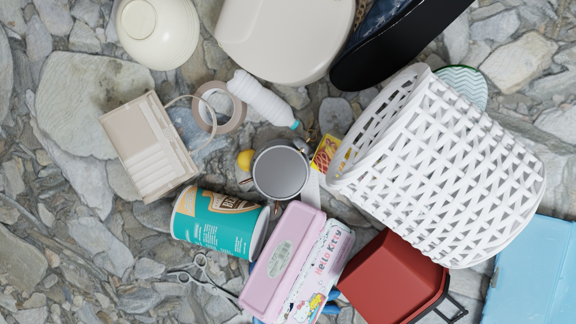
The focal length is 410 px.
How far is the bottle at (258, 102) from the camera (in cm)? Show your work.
Edge pixels: (232, 78), (297, 126)
Real span ≈ 13.7 cm
Apparent span = √((297 − 232)² + (126 − 78)²) = 81 px
Distance = focal length × real span / apparent span = 410 × 13.7 / 81 = 69.3 cm
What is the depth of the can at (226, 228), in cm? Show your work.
Edge pixels: (172, 211), (265, 237)
Real span ≈ 16.8 cm
Apparent span = √((265 − 172)² + (237 − 211)²) = 97 px
Distance = focal length × real span / apparent span = 410 × 16.8 / 97 = 71.0 cm
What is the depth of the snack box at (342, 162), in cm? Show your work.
Edge pixels: (312, 157), (381, 157)
Real span ≈ 11.2 cm
Apparent span = 381 − 312 = 69 px
Distance = focal length × real span / apparent span = 410 × 11.2 / 69 = 66.6 cm
